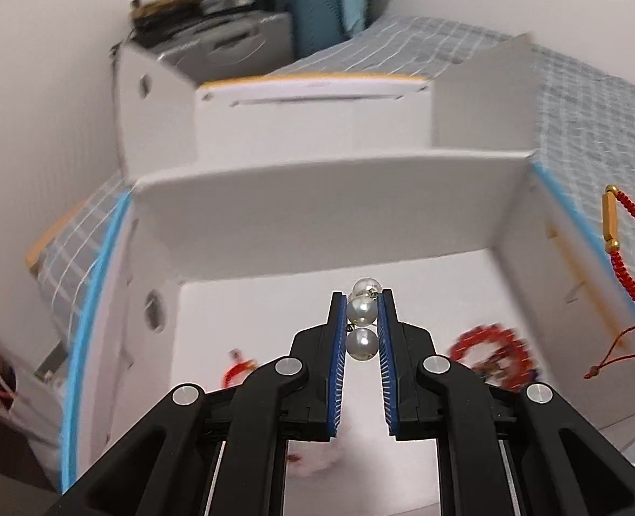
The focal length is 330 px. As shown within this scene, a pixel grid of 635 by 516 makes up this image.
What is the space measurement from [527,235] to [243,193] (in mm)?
248

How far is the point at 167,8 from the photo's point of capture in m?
0.577

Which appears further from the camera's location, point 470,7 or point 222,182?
point 470,7

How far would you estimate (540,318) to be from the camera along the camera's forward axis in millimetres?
250

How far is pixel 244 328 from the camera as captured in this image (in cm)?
28.1

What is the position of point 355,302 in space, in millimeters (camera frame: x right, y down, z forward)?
(14, 17, 121)

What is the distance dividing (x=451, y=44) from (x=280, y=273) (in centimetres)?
92.3

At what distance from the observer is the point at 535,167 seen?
0.756ft

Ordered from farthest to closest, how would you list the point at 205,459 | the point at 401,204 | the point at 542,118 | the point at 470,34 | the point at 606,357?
the point at 470,34 > the point at 542,118 > the point at 401,204 > the point at 606,357 > the point at 205,459

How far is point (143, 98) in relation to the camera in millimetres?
244

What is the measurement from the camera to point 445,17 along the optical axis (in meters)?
0.907

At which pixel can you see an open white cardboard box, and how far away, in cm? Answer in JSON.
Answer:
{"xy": [341, 216], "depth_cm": 26.8}

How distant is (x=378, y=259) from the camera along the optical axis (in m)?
0.315

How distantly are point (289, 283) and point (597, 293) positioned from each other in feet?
0.855

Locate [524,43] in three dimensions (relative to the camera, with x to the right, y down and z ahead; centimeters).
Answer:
(18.5, -19.5, 21.3)

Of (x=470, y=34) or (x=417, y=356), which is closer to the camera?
(x=417, y=356)

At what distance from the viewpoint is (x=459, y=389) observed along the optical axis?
66 millimetres

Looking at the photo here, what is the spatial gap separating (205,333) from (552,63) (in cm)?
115.8

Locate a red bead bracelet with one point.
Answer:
(498,354)
